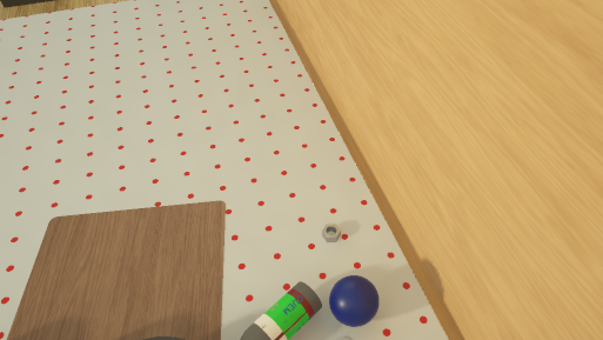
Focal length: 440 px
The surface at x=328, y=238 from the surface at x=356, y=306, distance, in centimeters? 15 cm
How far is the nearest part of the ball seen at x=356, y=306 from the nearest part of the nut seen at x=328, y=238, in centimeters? 9 cm
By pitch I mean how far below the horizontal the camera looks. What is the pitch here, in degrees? 46 deg
